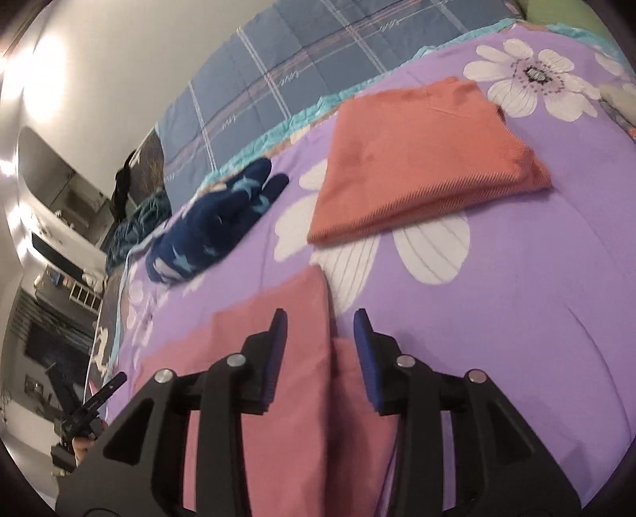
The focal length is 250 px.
The depth at the folded orange-red garment at <417, 167> is 16 cm.
Measured from the camera, the point at <310, 222> is 22 cm away.
Depth comparison of the point at <406, 301> and the point at <460, 346>: the farther is the point at <406, 301>.
As for the point at <256, 259> and the point at <353, 244>, the farther away is the point at <256, 259>.
Depth-wise, of the point at <320, 111> and the point at <307, 280>, the nearer is the point at <307, 280>.
